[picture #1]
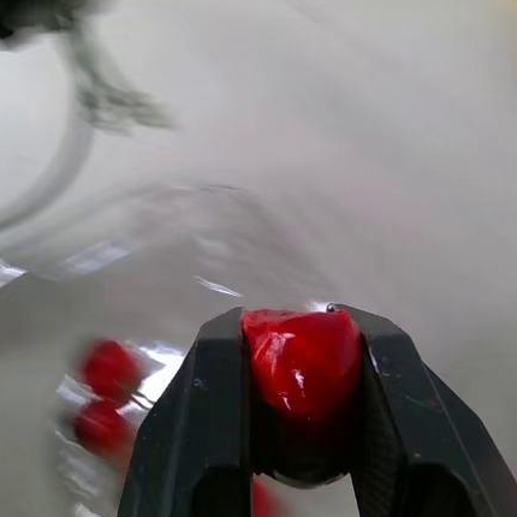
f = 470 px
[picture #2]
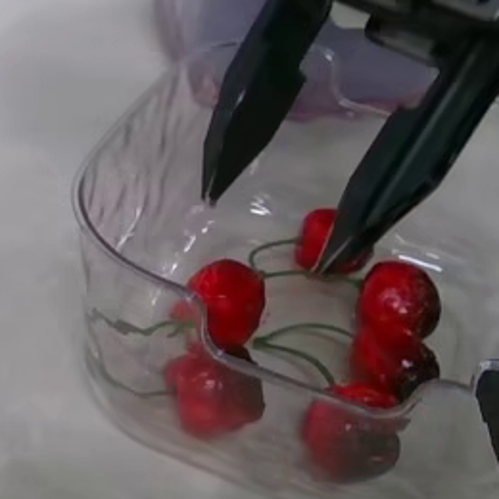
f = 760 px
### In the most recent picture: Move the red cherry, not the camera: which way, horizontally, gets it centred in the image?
left

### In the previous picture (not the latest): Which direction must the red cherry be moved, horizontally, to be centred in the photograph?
right

